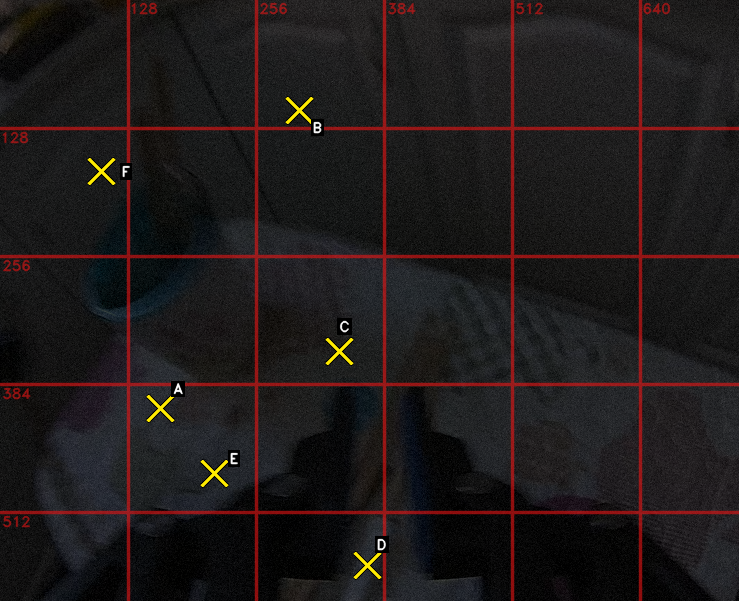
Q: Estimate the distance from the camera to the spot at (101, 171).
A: 620 millimeters
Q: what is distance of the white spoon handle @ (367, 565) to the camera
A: 231 millimeters
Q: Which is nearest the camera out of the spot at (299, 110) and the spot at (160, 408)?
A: the spot at (160, 408)
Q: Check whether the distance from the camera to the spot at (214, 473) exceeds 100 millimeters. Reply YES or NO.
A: YES
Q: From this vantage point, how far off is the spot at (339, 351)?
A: 338 millimeters
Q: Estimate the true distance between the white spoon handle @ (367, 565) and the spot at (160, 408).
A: 231 millimeters
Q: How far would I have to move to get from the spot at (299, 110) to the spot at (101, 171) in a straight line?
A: 370 millimeters
